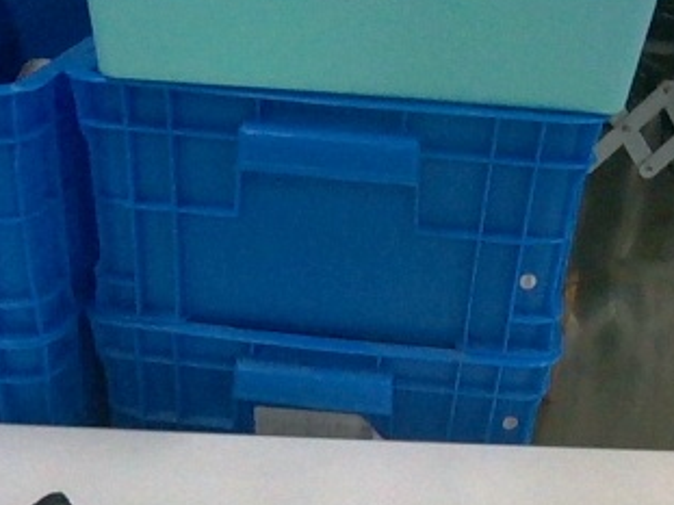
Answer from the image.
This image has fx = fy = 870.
### Find the depth of pixel (131, 237). (in cm) Format: JSON
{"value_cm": 54.7}

### Which of pixel (14, 33) and pixel (150, 239) is at the front, depth-wise? Format: JSON
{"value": "pixel (150, 239)"}

### How far is it from pixel (419, 334) over to pixel (131, 237) (cm)? Format: JSON
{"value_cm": 19.4}

### Need the closer of pixel (419, 334) and pixel (33, 96) to the camera. Format: JSON
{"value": "pixel (33, 96)"}

